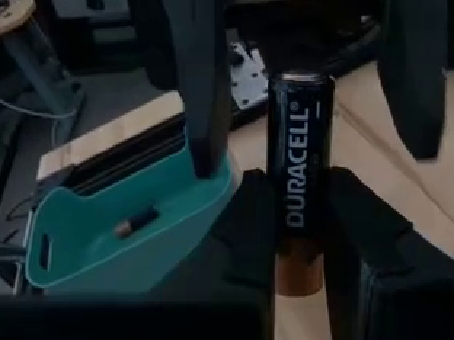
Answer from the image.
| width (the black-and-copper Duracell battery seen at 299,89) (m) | 0.011 |
